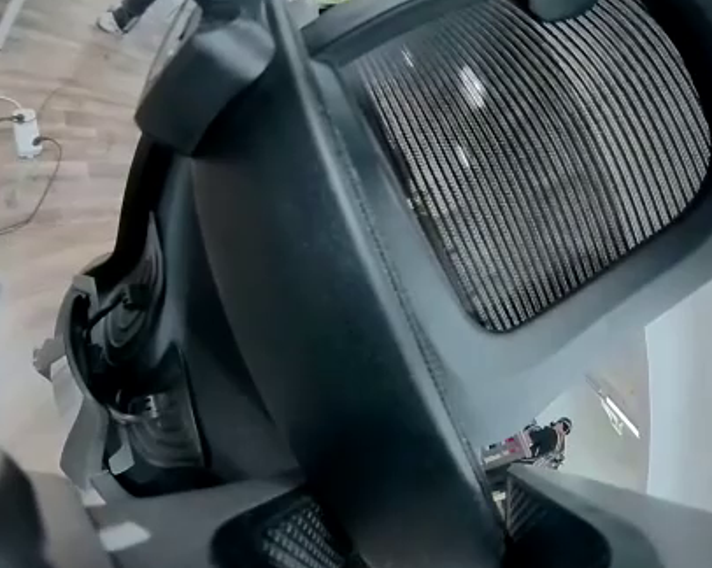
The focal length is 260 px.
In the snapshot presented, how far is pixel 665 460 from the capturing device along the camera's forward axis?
100.8 cm

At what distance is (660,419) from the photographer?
105.0 centimetres

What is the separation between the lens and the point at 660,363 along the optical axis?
1055 millimetres

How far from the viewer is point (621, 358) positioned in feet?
8.541

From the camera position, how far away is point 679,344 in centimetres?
98.4

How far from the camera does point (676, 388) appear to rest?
0.994 m

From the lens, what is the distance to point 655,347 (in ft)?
3.510
